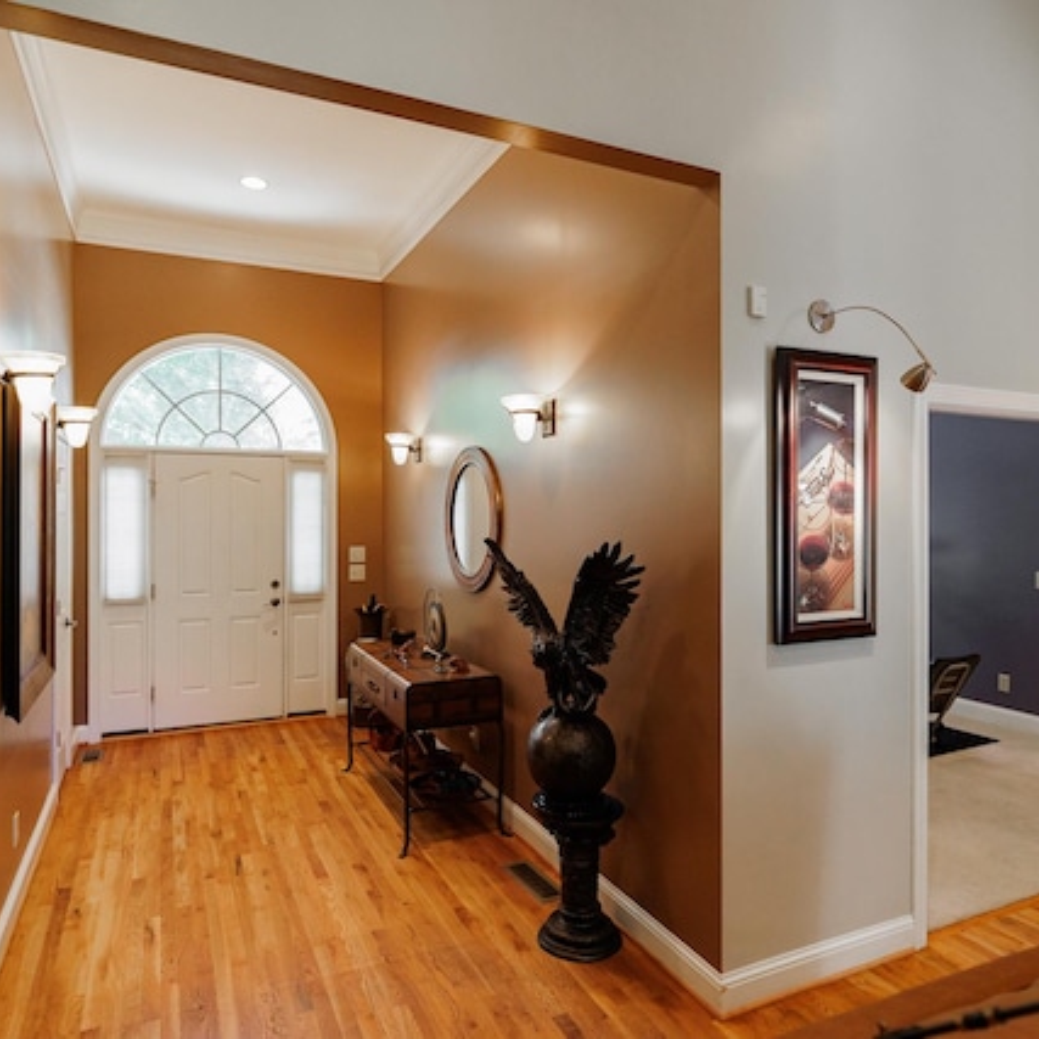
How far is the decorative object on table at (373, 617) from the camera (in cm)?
525.8
